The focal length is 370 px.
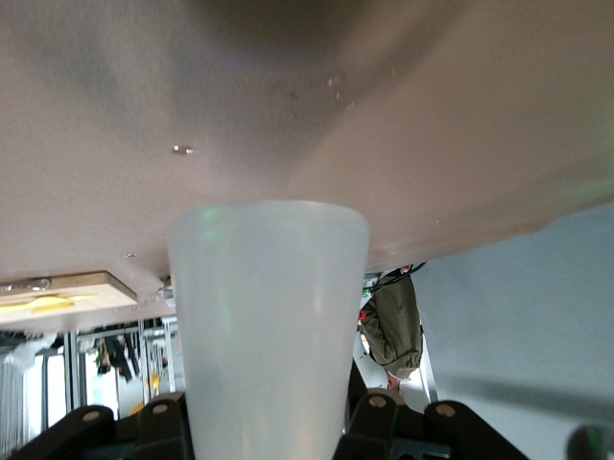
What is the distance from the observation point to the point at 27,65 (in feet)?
0.396

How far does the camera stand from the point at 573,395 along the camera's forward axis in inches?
53.34

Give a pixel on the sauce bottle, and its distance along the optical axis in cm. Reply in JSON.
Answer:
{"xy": [264, 317], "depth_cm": 10.2}

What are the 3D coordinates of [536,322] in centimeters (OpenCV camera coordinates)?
(90.6, 36.3, 146.6)

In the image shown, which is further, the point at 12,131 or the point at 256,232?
the point at 12,131

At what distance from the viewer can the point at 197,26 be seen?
0.116 meters

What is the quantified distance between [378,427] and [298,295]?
4.2 cm

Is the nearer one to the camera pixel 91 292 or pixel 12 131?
pixel 12 131

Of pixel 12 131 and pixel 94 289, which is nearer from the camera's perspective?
pixel 12 131

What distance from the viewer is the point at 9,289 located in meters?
0.439

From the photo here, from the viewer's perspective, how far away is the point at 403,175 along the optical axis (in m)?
0.297

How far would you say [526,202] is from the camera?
1.637ft

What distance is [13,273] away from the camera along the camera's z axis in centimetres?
41.1

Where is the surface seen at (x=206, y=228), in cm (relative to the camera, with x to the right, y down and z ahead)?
(-3.0, -0.1, 10.8)

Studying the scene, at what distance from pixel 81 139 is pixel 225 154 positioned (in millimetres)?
70

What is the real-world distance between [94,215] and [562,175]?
0.442 m

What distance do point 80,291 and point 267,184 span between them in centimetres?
38.2

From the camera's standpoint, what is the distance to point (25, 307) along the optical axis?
0.517m
